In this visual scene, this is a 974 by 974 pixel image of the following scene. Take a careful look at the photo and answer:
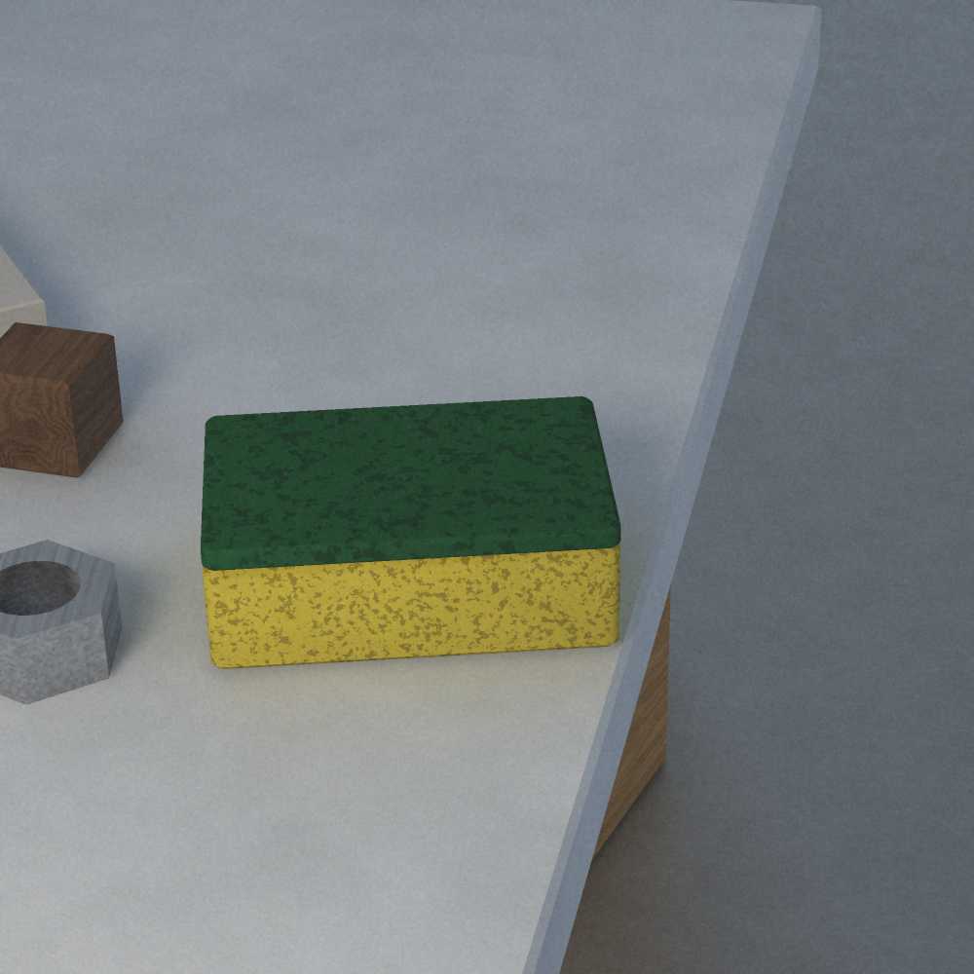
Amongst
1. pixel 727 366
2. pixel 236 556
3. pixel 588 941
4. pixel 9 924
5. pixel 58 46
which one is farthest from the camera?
pixel 588 941

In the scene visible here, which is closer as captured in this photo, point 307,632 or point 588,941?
point 307,632

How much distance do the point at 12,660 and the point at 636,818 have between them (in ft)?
4.589

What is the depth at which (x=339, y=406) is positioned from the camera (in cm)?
73.5

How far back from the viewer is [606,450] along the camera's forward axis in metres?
0.711

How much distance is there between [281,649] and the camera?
0.618m

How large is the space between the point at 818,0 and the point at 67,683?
9.919 ft

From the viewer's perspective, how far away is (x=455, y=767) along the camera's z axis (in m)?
0.587

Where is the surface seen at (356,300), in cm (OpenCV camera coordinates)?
(-4.2, -6.0, 79.2)

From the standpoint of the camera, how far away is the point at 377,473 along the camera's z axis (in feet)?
2.071

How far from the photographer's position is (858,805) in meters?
1.974

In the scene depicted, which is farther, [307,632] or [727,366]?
[727,366]

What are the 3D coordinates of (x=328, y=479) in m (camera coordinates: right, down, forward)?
(-0.041, -0.002, 0.629)

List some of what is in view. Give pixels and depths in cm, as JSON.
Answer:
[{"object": "sponge", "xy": [408, 533], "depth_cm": 60.7}, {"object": "cube", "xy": [56, 398], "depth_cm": 68.8}]

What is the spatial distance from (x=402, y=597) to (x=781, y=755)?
1456mm

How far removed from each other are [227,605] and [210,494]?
3.2cm

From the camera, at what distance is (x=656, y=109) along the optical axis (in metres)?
0.919

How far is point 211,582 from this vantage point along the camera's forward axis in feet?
1.989
